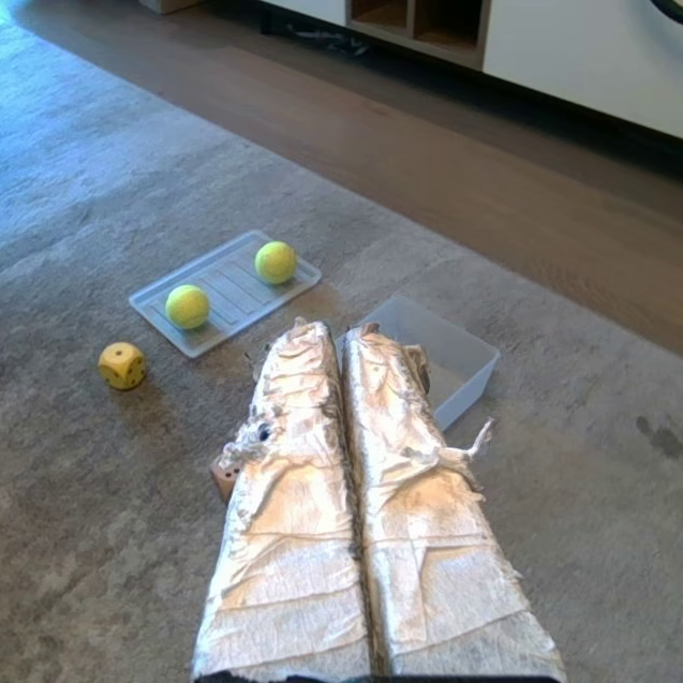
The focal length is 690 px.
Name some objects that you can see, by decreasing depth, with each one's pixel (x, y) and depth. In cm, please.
clear plastic container: [238, 297]; 110.9 cm
yellow tennis ball: [276, 262]; 108.8 cm
yellow tennis ball: [187, 306]; 102.8 cm
yellow die: [122, 365]; 96.4 cm
clear plastic container: [461, 365]; 95.8 cm

